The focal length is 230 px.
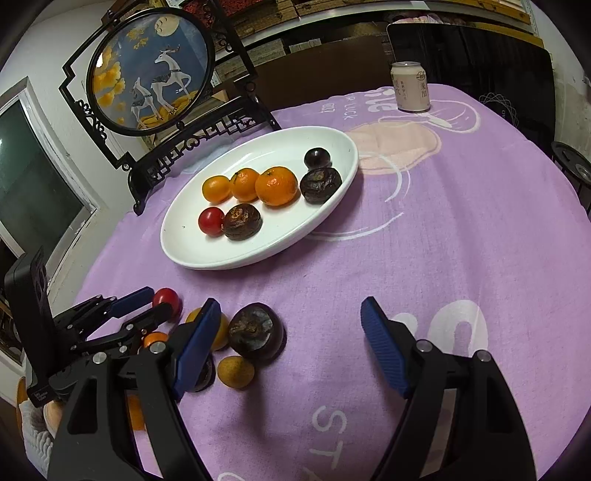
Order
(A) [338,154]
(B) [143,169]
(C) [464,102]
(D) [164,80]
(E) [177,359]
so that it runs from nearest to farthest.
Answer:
(E) [177,359] < (A) [338,154] < (C) [464,102] < (D) [164,80] < (B) [143,169]

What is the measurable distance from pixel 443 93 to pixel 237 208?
472 mm

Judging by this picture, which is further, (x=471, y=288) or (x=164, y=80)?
(x=164, y=80)

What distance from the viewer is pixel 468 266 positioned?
12.7 cm

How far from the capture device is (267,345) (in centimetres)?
12.9

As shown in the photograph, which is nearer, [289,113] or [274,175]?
[274,175]

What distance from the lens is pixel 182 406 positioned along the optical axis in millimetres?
134

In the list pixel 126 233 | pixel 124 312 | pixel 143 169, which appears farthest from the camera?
pixel 143 169

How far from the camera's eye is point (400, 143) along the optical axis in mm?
253

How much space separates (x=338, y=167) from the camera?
0.800 feet

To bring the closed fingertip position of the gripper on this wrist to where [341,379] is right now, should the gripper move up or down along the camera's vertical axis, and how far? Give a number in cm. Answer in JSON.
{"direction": "down", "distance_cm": 4.8}

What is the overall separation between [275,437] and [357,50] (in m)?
1.17

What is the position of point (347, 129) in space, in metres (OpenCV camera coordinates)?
(0.088, -0.182, 0.329)

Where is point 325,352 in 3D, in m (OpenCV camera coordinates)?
(0.022, 0.072, 0.135)

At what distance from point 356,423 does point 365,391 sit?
0.85 inches

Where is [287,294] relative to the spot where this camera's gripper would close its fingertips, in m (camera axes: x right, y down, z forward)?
(-0.005, 0.005, 0.046)

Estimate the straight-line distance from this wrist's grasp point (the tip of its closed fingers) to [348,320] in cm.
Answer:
4.3

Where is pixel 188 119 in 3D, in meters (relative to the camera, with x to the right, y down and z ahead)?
(-0.609, -0.714, 1.092)

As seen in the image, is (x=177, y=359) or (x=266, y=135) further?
(x=266, y=135)

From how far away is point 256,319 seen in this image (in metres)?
0.14

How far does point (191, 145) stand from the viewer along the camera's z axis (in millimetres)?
457

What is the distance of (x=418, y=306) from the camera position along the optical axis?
0.13 m

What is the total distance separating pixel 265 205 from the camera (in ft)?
0.83

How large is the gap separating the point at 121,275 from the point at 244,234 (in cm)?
26.1

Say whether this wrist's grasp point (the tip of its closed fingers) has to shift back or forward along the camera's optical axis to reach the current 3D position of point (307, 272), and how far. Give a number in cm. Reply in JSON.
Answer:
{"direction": "forward", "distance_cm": 5.4}

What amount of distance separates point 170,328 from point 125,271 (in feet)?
0.63

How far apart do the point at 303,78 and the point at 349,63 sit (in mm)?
228
